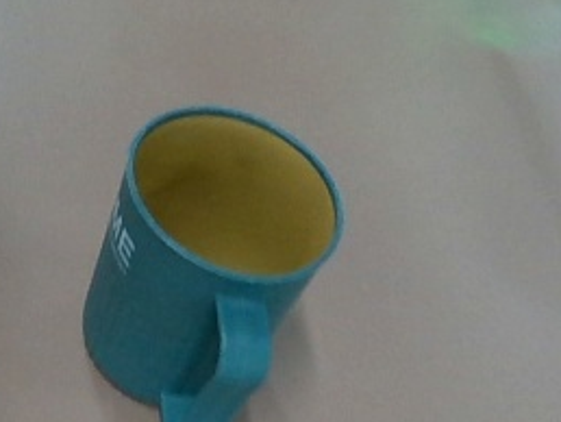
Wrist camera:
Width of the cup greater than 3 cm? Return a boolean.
true
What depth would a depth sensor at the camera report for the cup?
about 26.8 cm
